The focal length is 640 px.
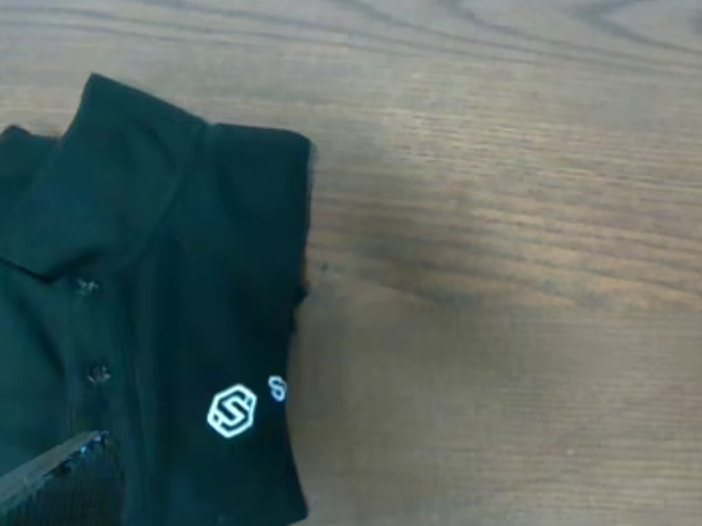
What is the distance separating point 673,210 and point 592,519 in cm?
20.2

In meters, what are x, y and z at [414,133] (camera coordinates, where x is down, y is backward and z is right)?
(-0.087, -0.424, 0.043)

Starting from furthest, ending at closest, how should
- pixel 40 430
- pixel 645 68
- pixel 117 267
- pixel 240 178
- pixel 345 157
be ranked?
pixel 645 68
pixel 345 157
pixel 240 178
pixel 117 267
pixel 40 430

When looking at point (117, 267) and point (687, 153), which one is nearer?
point (117, 267)

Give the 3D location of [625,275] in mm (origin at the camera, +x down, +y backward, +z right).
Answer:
(8, -376, 167)

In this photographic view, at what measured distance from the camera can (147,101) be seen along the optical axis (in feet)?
1.215

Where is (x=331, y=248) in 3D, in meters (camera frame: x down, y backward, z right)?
(-0.009, -0.385, -0.011)

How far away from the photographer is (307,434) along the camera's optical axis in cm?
33.6

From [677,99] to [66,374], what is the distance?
0.423 meters

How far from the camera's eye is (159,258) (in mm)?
337

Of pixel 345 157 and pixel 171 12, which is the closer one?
pixel 345 157

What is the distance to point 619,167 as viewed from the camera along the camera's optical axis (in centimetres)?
41.2

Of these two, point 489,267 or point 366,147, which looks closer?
point 489,267

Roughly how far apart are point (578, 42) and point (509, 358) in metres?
0.261

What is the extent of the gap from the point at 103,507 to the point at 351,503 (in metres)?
0.239

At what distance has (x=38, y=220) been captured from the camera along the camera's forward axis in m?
0.332

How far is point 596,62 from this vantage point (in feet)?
1.492

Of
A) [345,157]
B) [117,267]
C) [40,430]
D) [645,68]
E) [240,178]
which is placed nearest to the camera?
[40,430]

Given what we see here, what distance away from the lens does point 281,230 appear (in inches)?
13.92

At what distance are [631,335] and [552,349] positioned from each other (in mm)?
49

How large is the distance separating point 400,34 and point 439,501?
32.1cm

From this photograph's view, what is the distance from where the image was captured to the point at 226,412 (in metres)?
0.304

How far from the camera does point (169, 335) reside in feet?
1.042
